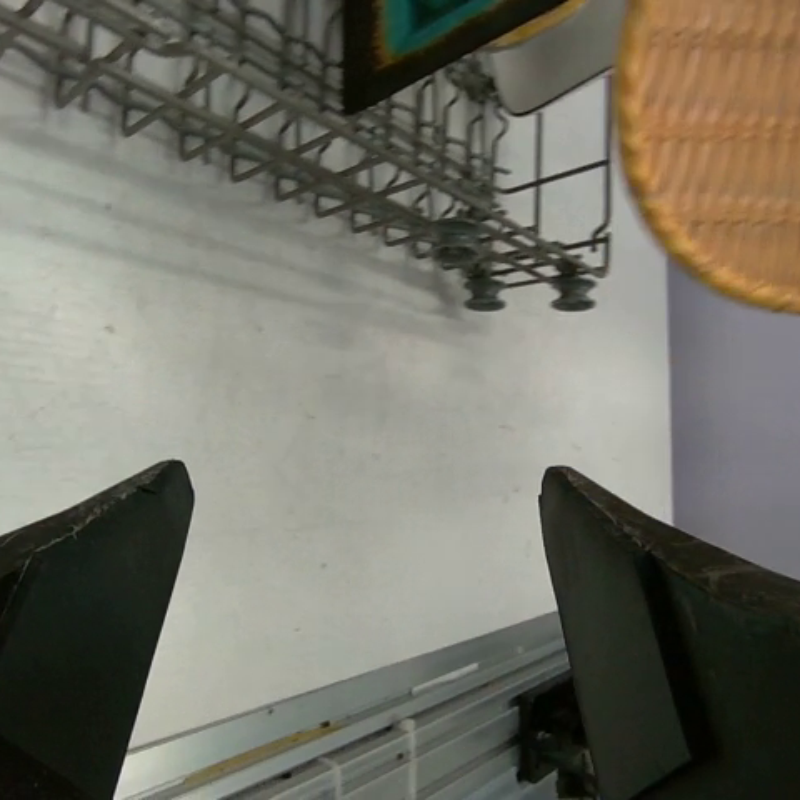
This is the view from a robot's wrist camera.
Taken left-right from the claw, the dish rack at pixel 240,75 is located 4.9 centimeters left.
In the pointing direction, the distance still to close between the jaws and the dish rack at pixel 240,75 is 16.1 centimeters.
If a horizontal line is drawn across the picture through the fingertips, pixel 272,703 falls below it.
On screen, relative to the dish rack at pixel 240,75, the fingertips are lower.
